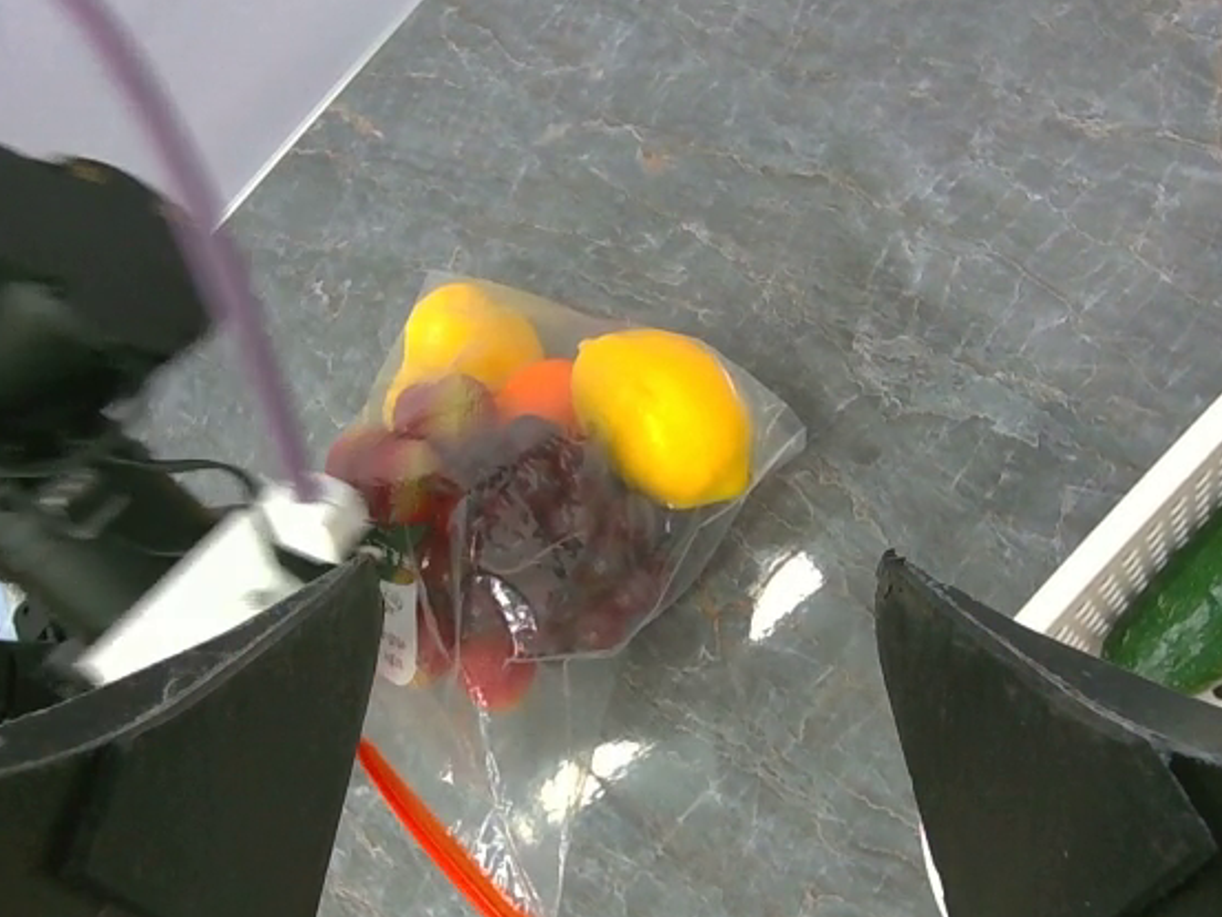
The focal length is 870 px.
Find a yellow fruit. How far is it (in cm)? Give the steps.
Position in the image: (655, 394)
Edges: (661, 332), (661, 502)
Apparent size = 502 − 332 = 170 px
Real size ≈ 7.2 cm
Depth = focal length × real size ÷ apparent size = 870 × 7.2 ÷ 170 = 36.8 cm
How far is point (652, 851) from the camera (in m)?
0.392
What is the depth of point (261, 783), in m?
0.101
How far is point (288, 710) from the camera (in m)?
0.109
